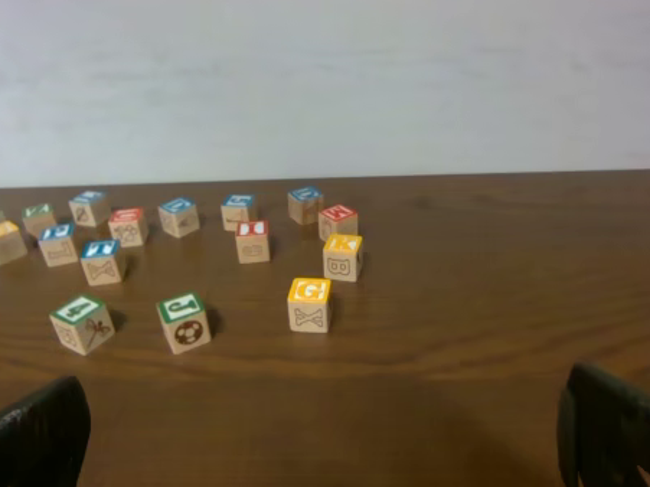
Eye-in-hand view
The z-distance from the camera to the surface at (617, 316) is 14.5 in.
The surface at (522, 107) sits 23.2 in from the camera.
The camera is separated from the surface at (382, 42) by 21.7 in.
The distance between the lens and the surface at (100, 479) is 10.4 in.
